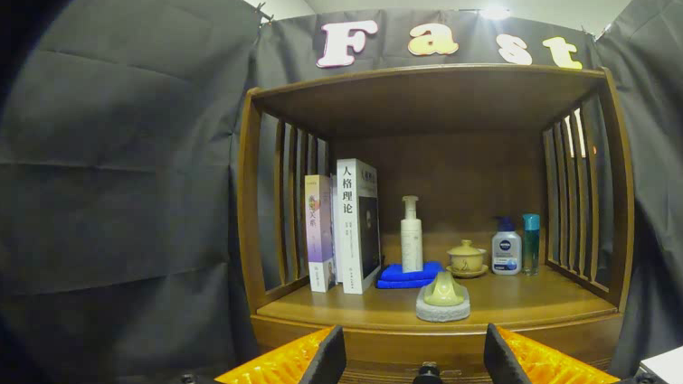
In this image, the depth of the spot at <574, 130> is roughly 0.390 meters.
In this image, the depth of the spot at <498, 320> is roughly 0.303 meters.
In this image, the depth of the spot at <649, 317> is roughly 0.502 meters.
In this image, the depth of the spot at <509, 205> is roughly 0.598 meters.
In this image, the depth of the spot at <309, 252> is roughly 0.524 meters.
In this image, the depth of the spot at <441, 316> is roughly 0.326 meters.
